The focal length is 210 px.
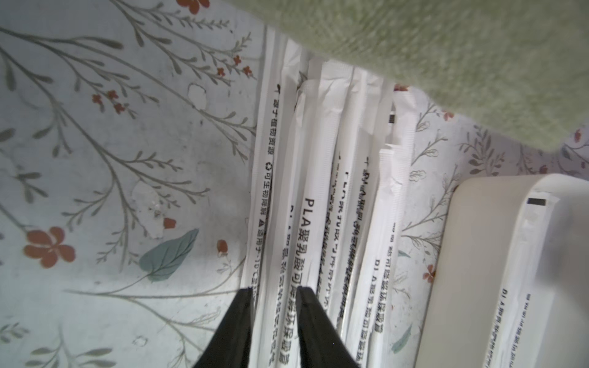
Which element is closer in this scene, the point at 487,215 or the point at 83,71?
the point at 83,71

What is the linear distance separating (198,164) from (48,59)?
6.9cm

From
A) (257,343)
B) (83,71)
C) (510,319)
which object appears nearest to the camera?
(83,71)

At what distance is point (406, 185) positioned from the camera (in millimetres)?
131

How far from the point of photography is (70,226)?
0.302 ft

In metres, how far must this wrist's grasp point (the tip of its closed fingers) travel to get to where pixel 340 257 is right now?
0.045

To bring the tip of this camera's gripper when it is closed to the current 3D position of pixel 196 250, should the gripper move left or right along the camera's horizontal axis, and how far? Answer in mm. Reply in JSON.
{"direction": "left", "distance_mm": 44}

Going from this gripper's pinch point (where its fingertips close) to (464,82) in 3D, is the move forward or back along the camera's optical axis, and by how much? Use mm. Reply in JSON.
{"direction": "back", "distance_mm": 42}

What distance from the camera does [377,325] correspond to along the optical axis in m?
0.139

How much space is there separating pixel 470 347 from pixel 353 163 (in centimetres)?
13.4

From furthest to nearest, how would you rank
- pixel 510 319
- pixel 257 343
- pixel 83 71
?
pixel 510 319 → pixel 257 343 → pixel 83 71

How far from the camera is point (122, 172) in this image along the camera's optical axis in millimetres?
94

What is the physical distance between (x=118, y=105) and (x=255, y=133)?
0.201 ft

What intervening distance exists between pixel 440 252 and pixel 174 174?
0.188m

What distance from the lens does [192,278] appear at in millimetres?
108

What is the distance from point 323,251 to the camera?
0.120 metres

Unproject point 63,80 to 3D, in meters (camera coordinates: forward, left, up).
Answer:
(0.085, 0.090, 0.040)

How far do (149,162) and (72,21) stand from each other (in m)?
0.059

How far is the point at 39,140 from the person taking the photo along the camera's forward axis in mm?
86

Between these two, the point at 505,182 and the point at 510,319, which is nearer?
the point at 505,182

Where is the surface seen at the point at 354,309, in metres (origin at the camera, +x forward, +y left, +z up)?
(0.125, -0.045, -0.072)

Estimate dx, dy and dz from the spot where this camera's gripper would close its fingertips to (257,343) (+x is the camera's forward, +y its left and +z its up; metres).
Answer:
(0.024, 0.013, -0.037)

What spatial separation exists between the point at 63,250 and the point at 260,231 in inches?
3.50

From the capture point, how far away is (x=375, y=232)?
12.1cm

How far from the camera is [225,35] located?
98 mm

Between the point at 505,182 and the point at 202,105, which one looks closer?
the point at 202,105

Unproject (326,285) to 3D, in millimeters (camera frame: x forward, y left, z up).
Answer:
(121, -27, -57)
